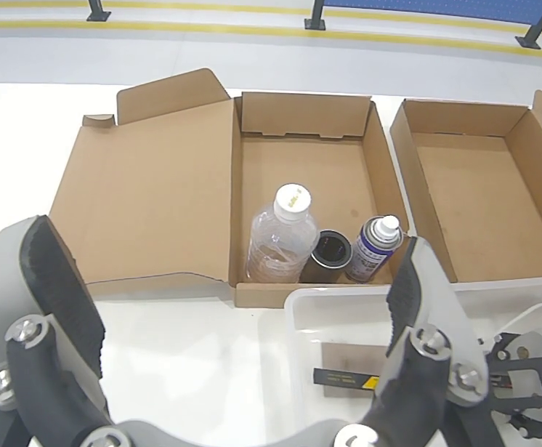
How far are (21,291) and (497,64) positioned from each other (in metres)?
2.80

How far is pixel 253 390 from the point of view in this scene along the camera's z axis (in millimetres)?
383

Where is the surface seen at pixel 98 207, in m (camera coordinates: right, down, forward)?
(-0.247, -0.023, 0.475)

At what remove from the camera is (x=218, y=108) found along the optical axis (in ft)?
1.73

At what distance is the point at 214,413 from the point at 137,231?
235 mm

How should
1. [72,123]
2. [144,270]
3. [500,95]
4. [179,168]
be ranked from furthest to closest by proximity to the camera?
[500,95], [72,123], [179,168], [144,270]

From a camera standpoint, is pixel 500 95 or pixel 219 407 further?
pixel 500 95

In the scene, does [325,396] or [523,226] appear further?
[523,226]

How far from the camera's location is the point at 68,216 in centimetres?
46.7

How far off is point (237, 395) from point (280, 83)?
6.166ft

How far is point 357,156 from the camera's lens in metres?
0.58

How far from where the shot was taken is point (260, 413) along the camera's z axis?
372mm

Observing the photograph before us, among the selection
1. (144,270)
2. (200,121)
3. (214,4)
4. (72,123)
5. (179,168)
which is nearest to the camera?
(144,270)

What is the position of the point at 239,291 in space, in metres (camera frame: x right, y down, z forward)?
(-0.035, 0.076, 0.387)

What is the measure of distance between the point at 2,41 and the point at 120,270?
2.65 m

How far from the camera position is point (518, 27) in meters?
2.37

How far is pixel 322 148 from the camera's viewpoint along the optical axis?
0.58m

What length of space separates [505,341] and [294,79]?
190.4 cm

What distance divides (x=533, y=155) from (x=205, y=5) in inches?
91.41

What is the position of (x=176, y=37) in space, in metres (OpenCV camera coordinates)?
(-0.607, -1.212, 2.180)

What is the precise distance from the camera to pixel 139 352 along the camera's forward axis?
1.279ft

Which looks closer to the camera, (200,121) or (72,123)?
(200,121)

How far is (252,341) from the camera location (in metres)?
0.41
